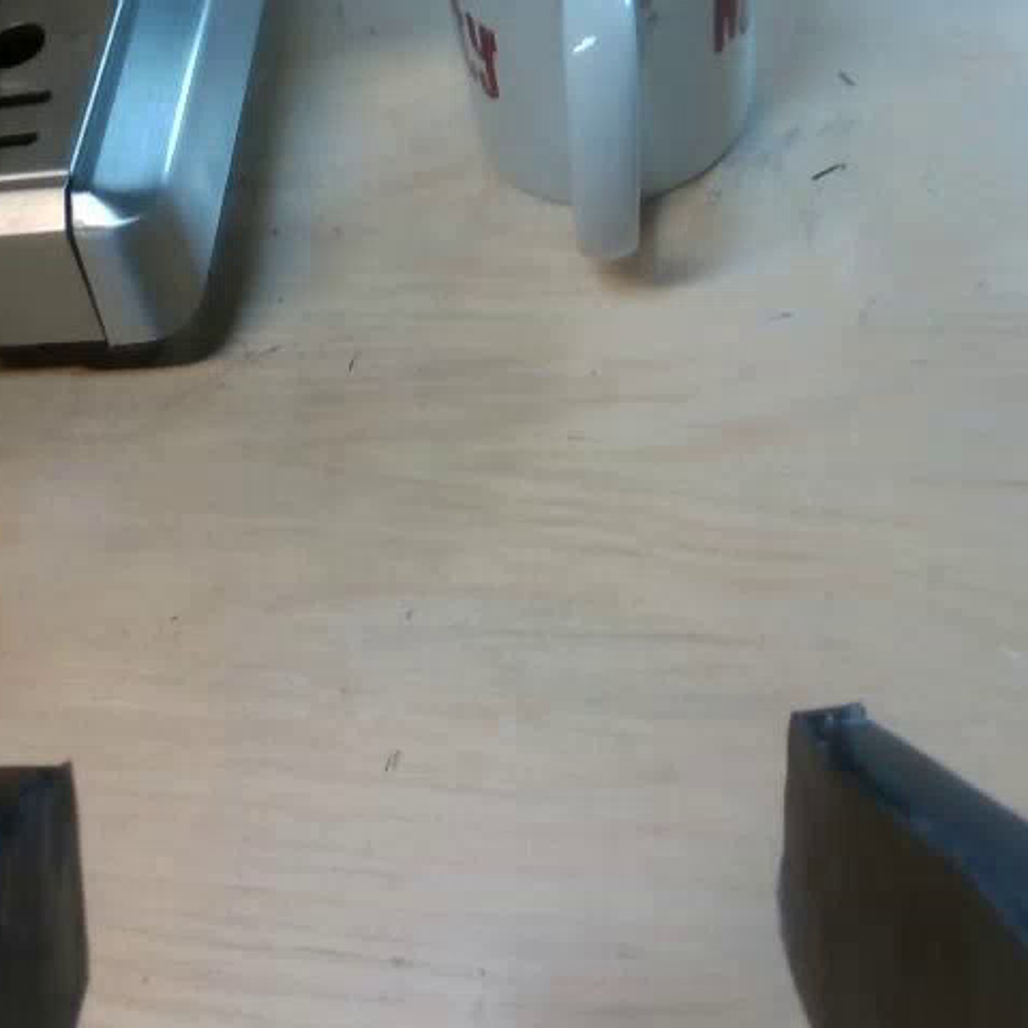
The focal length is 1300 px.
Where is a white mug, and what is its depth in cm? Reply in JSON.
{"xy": [609, 101], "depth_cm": 30.1}
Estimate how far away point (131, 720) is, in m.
0.32
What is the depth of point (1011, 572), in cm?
29.2
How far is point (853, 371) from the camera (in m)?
0.33
